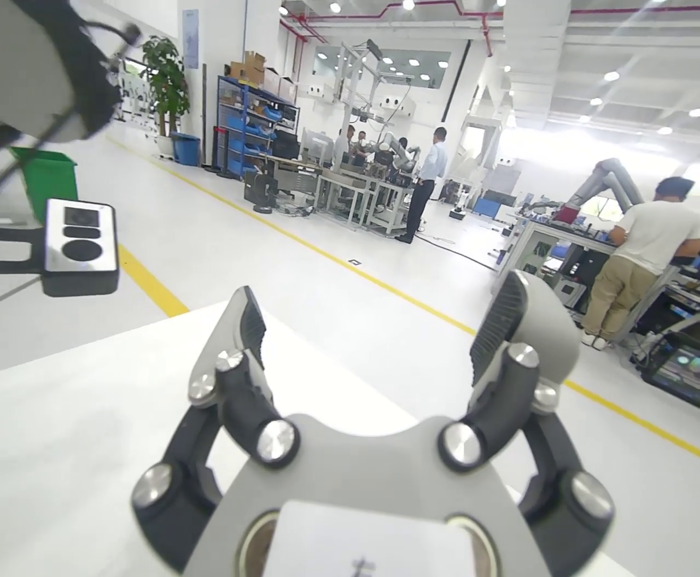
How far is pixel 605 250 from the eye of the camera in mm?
2396

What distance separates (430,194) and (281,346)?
3.905 meters

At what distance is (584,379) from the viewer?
1808 mm

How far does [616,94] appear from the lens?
4.815 meters

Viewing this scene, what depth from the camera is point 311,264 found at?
7.854ft

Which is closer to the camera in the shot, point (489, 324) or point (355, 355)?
point (489, 324)

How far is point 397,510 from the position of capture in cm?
4.6

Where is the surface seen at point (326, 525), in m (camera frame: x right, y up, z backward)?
(-0.008, -0.045, -0.043)

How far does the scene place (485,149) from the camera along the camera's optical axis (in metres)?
6.060

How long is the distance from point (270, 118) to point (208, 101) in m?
0.952

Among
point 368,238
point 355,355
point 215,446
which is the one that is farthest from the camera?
point 368,238

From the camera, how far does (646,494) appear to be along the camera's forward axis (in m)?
1.112

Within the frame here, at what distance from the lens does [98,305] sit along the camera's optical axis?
1.239 m

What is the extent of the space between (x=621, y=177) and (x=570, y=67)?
4.298 metres

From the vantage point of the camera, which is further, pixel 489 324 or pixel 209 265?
pixel 209 265

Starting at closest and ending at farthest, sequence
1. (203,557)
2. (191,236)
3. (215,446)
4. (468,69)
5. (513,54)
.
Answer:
(203,557)
(215,446)
(191,236)
(513,54)
(468,69)

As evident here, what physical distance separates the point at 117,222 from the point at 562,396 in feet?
11.831

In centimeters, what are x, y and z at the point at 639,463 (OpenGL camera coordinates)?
(140.3, -101.3, -126.3)

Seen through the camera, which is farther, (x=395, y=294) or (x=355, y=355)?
(x=395, y=294)

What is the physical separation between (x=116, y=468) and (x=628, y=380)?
2957 millimetres

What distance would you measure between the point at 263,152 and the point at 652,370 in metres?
5.743

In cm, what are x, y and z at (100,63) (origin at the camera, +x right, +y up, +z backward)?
(-12.4, 9.5, -11.1)

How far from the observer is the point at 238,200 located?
3.574 meters
